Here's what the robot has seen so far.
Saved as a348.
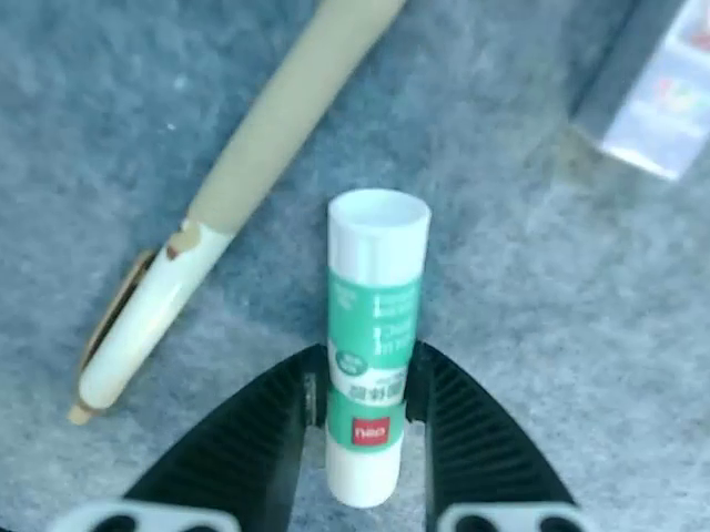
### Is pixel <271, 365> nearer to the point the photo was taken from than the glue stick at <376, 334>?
No

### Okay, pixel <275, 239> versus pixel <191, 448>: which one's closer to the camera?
Pixel <191, 448>

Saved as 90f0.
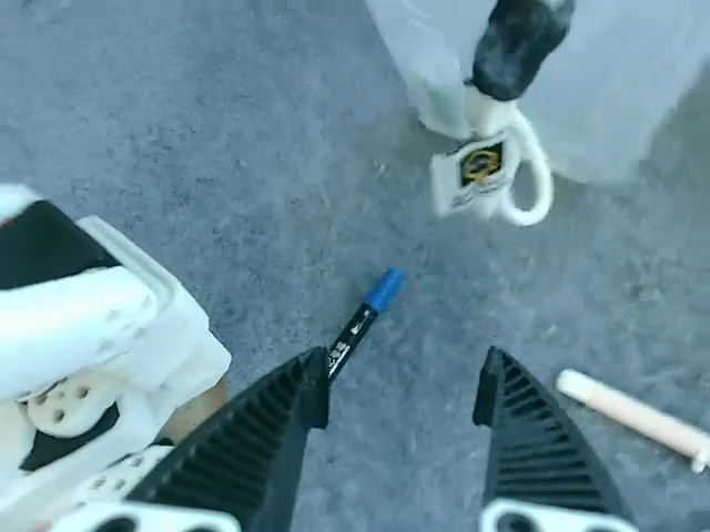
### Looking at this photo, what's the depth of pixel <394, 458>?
About 8.8 in

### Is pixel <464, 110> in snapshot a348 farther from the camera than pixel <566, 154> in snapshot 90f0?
No

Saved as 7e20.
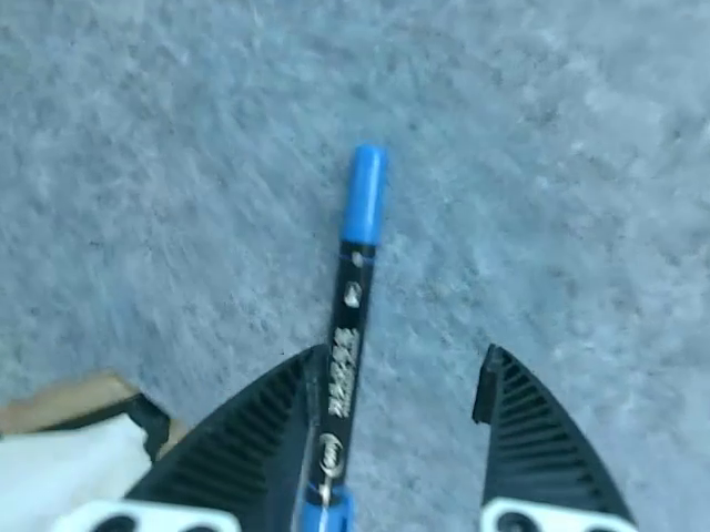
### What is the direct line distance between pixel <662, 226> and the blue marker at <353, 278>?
About 3.3 in

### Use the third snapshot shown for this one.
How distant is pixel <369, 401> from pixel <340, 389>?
About 0.6 in

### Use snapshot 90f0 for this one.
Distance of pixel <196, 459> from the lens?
About 3.4 in

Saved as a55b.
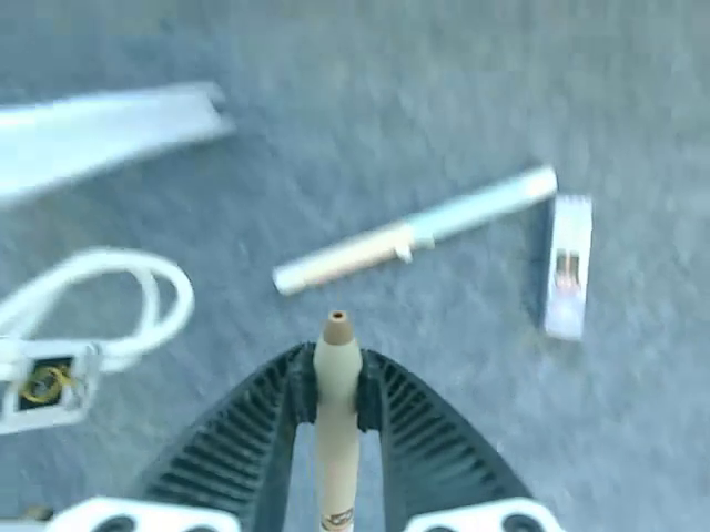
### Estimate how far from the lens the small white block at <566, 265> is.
About 8.8 in

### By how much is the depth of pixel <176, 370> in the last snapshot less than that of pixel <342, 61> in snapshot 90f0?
3.7 in

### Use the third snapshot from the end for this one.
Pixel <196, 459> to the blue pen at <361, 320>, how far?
About 6.4 in

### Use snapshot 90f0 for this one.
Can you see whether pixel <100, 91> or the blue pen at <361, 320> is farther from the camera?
Pixel <100, 91>

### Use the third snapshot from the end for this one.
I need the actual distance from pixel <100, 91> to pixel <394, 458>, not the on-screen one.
About 12.2 in

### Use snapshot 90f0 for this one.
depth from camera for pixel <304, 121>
About 12.9 in

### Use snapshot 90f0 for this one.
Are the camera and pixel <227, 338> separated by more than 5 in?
Yes

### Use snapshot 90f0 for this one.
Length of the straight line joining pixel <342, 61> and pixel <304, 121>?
About 2.5 in

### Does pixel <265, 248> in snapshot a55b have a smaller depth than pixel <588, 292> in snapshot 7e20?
No

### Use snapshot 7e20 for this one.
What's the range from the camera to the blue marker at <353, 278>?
About 5.4 in

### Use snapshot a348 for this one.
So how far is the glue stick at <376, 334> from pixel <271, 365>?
About 1.6 in

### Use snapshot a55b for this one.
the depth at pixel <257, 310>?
About 10.2 in

